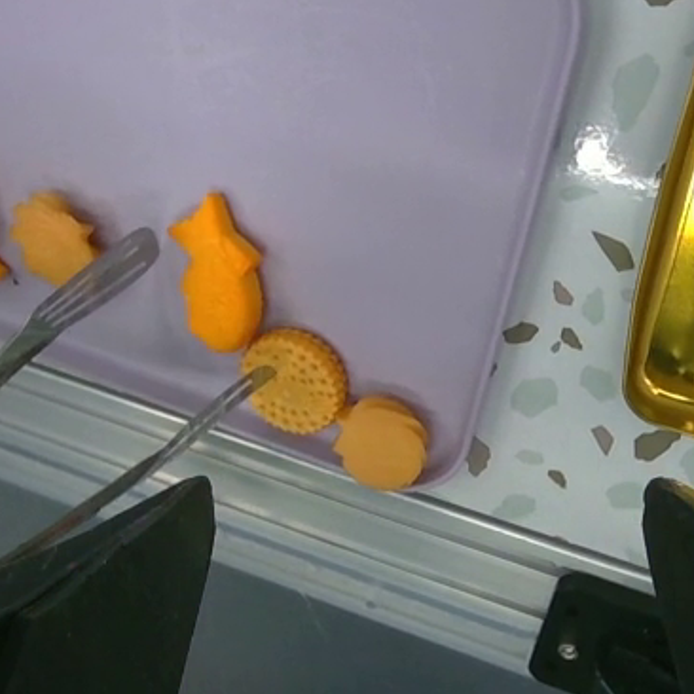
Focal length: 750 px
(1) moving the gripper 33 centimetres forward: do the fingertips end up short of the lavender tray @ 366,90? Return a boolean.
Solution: false
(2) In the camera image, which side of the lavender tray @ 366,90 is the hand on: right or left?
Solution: right
